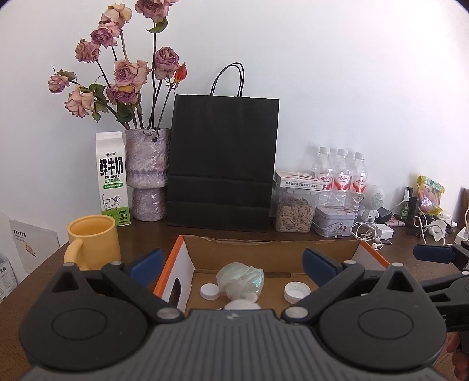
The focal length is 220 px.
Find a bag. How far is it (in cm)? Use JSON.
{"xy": [223, 139], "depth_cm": 50.5}
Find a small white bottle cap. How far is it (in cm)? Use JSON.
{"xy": [295, 290], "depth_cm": 30.6}
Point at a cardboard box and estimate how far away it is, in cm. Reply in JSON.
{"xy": [194, 262], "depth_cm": 36.0}
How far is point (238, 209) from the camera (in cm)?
53.9
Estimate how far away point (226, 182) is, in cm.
52.6
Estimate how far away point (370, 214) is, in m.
0.619
